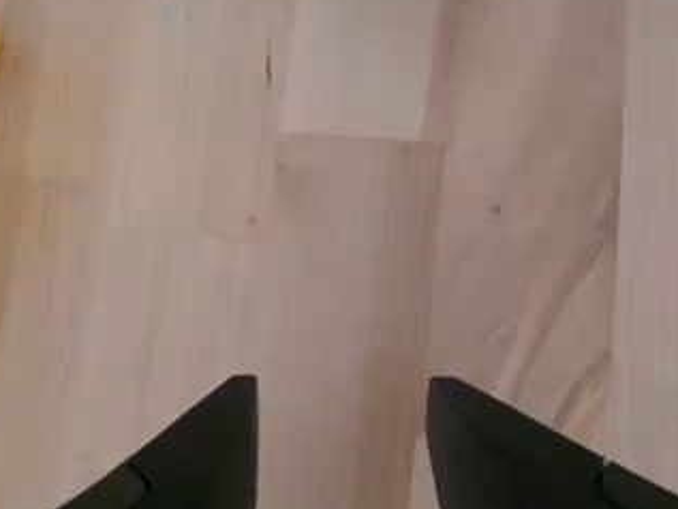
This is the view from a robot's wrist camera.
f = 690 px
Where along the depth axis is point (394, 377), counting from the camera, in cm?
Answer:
18.0 cm
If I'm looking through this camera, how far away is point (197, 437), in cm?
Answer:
8.1 cm
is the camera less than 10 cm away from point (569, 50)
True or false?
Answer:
False
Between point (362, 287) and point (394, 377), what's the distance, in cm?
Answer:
2.5 cm
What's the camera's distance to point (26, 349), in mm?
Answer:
187 mm
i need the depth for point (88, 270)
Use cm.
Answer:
19.1 cm
